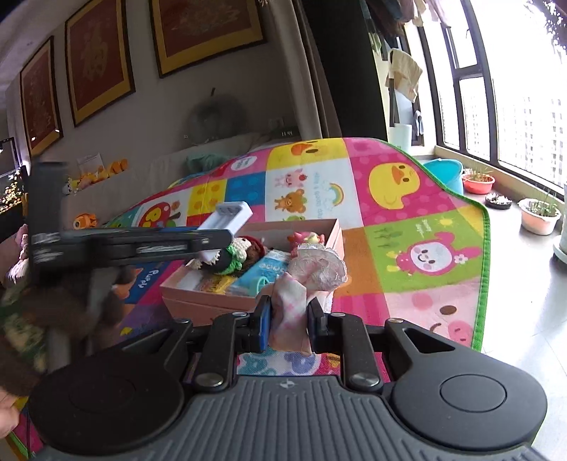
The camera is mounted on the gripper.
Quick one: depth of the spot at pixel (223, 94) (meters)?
~1.307 m.
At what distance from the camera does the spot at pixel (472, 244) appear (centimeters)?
~35.0 cm.
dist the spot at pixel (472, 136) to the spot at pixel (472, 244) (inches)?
~115.3 in.
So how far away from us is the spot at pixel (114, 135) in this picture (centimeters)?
~145.7 cm.
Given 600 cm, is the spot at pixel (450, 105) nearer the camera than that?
Yes.
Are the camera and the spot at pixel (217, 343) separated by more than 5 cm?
Yes.
